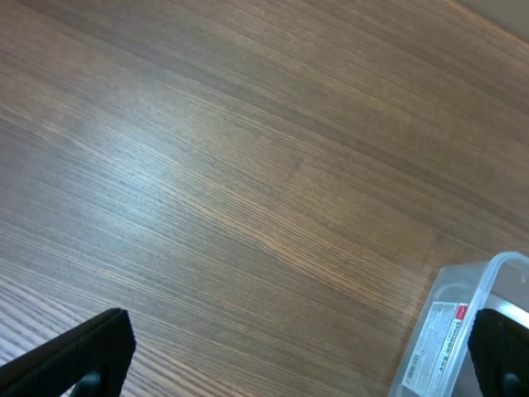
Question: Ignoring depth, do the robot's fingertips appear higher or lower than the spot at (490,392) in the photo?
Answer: Higher.

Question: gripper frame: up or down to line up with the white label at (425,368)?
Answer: Down.

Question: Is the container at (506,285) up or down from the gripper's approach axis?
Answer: Down.

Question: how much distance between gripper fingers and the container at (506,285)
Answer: About 353 millimetres.

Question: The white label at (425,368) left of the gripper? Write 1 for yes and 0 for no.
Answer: 0

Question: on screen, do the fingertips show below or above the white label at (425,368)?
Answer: Above.

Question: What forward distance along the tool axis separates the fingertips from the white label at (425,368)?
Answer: About 133 millimetres.

